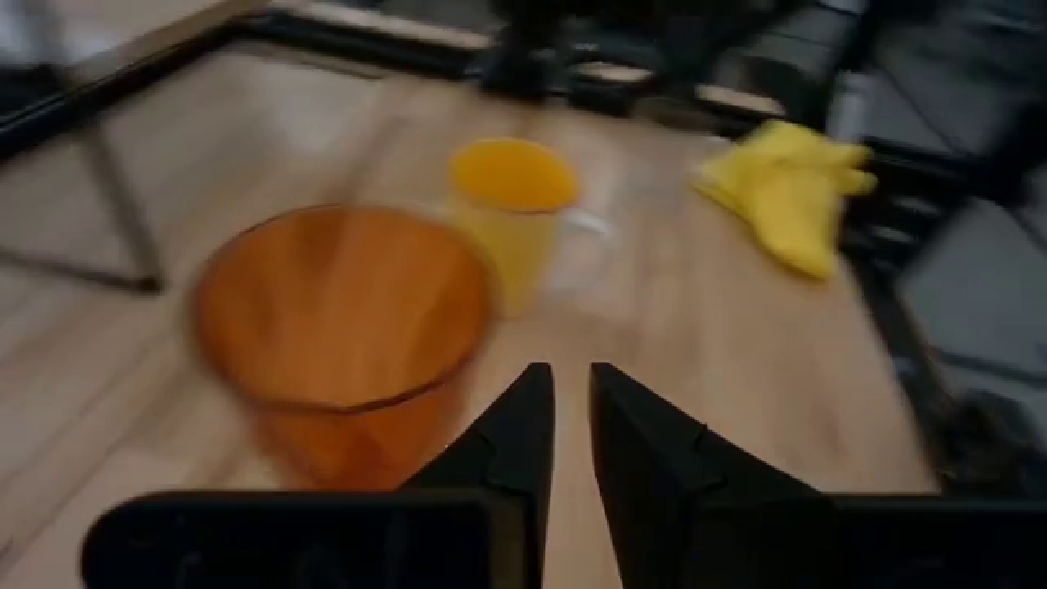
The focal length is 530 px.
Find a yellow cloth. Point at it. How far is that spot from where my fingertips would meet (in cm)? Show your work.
Where the fingertips would meet: at (576, 392), depth ≈ 11.0 cm
Yellow cloth: at (787, 185), depth ≈ 51.0 cm
Ahead = object depth − fingertip depth = 51.0 − 11.0 = 40.0 cm
Right of the fingertips ≈ 24.2 cm
Down from the fingertips ≈ -12.9 cm
Distance = √(ahead² + right² + down²) = √(40.0² + 24.2² + (-12.9)²) = 48.5 cm
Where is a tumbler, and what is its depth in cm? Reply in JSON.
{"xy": [342, 334], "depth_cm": 21.4}
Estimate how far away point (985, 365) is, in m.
1.648
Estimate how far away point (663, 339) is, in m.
0.396
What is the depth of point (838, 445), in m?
0.349
